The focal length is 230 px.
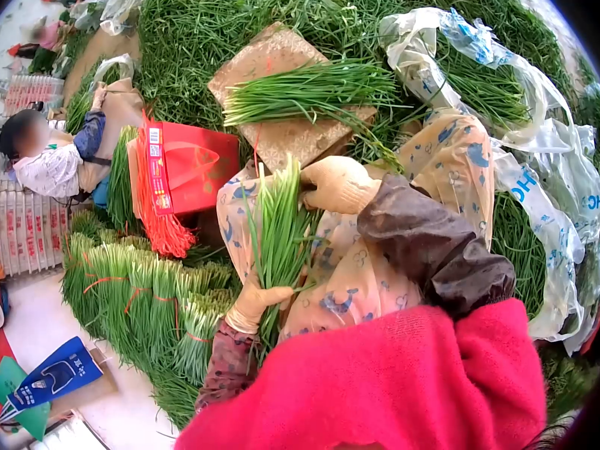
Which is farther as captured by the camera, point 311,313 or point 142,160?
point 142,160

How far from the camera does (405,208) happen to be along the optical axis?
259mm

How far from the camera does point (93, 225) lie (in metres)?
0.91

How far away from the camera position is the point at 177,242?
57.3 centimetres

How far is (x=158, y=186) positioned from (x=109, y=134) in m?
0.65

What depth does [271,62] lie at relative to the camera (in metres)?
0.53

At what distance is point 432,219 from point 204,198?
2.111ft

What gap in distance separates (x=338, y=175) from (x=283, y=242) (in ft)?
0.42

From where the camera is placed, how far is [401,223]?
263 mm

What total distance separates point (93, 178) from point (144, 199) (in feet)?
1.99

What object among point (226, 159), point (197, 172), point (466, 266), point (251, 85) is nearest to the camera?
point (466, 266)

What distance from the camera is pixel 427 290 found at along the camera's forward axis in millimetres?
258

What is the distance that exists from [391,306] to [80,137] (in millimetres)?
1234

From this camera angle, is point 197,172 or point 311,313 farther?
point 197,172

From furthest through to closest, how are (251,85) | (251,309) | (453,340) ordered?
(251,85), (251,309), (453,340)

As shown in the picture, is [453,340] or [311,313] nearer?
[453,340]

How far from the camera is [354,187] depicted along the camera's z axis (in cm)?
29.5

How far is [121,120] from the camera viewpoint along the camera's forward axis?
787 mm

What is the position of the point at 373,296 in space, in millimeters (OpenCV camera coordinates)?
(93, 89, 269)

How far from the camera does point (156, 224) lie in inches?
21.75

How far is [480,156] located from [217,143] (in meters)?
0.81

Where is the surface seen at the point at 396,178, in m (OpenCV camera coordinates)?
(0.133, -0.063, 0.291)

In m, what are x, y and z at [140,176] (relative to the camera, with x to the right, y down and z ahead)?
(-0.470, -0.148, 0.554)
